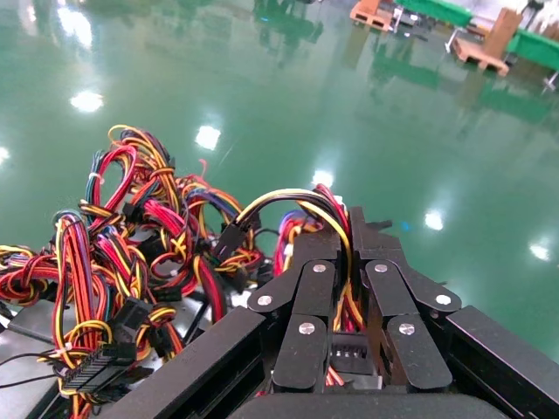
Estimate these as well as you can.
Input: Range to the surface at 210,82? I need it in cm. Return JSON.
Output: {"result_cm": 302}
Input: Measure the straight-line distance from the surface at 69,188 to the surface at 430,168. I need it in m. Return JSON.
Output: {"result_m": 2.30}
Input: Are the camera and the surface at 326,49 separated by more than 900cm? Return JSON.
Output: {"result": false}
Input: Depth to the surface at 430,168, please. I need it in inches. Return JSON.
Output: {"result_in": 109}
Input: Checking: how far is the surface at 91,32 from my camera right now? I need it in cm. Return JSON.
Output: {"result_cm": 318}
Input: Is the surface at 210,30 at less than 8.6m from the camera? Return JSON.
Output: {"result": true}
